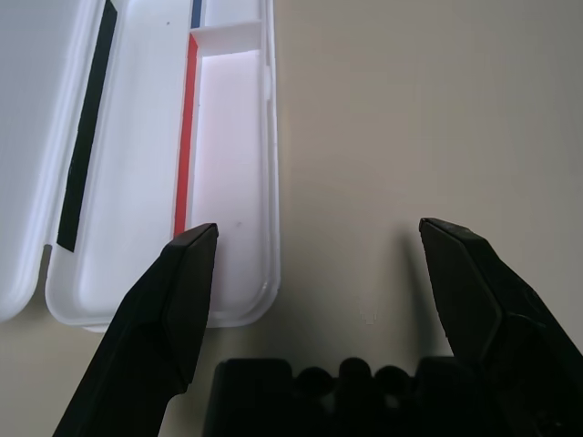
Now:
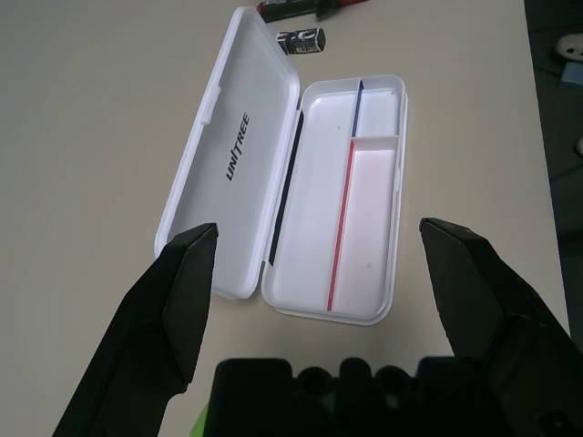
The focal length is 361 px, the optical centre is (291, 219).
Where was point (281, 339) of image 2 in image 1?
hidden
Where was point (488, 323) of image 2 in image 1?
on the gripper
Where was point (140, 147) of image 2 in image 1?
out of view
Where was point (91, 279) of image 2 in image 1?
out of view
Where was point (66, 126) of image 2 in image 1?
out of view
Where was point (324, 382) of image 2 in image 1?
on the gripper
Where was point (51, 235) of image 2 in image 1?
out of view
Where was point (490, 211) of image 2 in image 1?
[547, 193]
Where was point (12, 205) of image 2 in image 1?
out of view
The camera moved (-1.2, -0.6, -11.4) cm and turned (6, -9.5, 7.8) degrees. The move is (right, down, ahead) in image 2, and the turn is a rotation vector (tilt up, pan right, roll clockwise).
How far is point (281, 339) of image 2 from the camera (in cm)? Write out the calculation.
In image 1: hidden, so can't triangulate
Depth by eye ≈ 24.2 cm
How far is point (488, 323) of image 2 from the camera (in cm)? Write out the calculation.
In image 1: it moves with the camera, so can't triangulate
Depth by eye ≈ 7.9 cm
